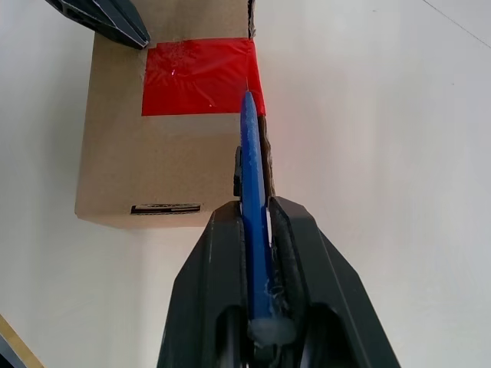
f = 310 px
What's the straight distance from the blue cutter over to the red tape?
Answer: 8.8 cm
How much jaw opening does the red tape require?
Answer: 5.9 cm
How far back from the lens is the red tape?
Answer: 15.6 cm
